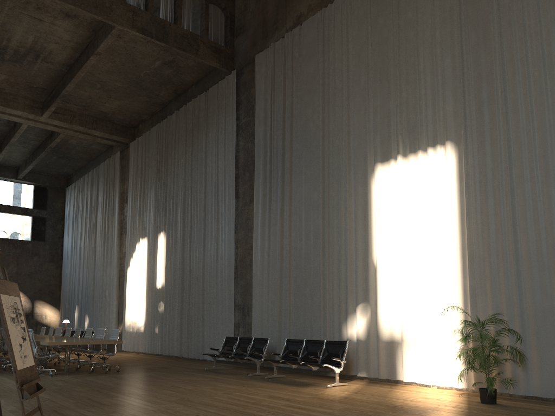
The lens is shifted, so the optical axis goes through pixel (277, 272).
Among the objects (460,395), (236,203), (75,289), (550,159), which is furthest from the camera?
(75,289)

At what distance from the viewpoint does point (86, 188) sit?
23.9 m

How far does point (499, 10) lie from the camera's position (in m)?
8.04

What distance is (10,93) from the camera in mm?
17146

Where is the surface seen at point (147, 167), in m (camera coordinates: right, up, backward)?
(-5.04, 4.07, -18.48)

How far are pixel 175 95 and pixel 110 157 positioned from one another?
245 inches

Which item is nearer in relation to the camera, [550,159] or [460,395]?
[550,159]

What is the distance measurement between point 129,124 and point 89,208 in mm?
5630

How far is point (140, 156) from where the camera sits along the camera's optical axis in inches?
750

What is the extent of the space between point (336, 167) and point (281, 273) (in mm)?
2945

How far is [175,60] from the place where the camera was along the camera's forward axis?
15.0m

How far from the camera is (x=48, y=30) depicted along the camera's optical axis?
528 inches

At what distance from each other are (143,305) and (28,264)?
1164cm

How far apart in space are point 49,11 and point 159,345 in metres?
10.5

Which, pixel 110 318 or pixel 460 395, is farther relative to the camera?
pixel 110 318

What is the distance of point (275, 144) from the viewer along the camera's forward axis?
1247cm

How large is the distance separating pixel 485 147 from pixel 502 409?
431 cm

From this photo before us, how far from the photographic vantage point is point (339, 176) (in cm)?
1060

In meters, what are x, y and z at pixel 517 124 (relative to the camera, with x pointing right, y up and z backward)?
(3.87, 2.39, -7.67)

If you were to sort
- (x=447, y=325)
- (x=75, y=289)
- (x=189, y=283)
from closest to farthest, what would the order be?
(x=447, y=325) → (x=189, y=283) → (x=75, y=289)

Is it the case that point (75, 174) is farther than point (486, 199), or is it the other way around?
point (75, 174)

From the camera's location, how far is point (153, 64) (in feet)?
49.7

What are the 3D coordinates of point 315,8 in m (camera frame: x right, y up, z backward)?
(0.95, 6.59, -11.89)
